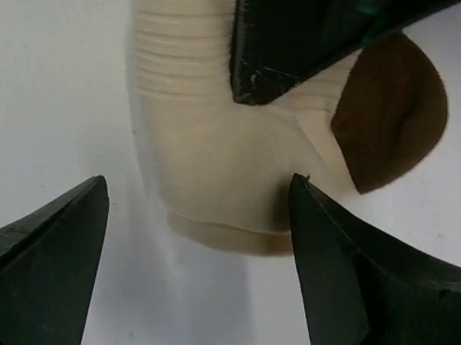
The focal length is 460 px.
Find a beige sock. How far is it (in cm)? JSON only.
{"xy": [228, 157], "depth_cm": 16.1}
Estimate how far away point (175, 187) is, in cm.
16.6
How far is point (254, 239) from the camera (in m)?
0.167
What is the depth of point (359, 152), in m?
0.189
